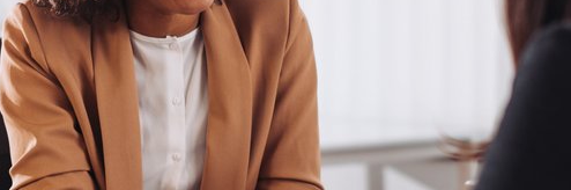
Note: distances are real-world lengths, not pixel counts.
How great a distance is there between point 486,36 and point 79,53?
7.20ft

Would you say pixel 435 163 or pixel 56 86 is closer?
pixel 56 86

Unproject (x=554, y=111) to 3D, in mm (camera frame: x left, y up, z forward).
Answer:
(-168, -10, 752)

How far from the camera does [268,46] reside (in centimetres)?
175

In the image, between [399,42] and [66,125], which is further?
[399,42]

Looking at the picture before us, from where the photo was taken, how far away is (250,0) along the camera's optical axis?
5.88 ft

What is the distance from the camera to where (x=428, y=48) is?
384cm

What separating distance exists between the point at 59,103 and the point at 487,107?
89.2 inches

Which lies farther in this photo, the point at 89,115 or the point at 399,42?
the point at 399,42

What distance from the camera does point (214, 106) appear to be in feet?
5.53

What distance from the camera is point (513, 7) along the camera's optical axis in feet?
2.82

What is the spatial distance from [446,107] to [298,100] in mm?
2147

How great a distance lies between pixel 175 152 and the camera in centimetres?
170

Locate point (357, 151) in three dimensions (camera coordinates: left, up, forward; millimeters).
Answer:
(-213, -165, 3555)

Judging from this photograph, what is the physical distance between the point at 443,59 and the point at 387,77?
0.27 metres

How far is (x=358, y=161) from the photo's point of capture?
3561 millimetres

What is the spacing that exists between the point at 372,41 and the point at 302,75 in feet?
7.54

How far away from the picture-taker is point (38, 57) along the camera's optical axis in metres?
1.62

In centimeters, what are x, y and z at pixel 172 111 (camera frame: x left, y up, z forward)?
(16, -2, 170)

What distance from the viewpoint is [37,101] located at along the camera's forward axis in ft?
5.24

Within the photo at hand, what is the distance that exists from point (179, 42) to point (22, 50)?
0.23 m
